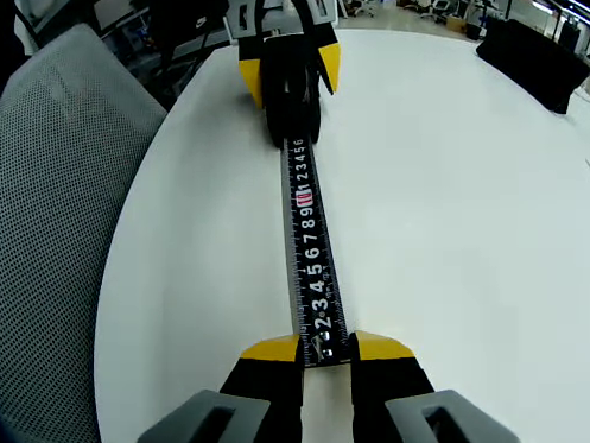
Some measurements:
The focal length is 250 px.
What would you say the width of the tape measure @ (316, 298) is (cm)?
Around 2.4 cm across.
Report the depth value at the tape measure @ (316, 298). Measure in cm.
The camera is 12.7 cm from the tape measure @ (316, 298).
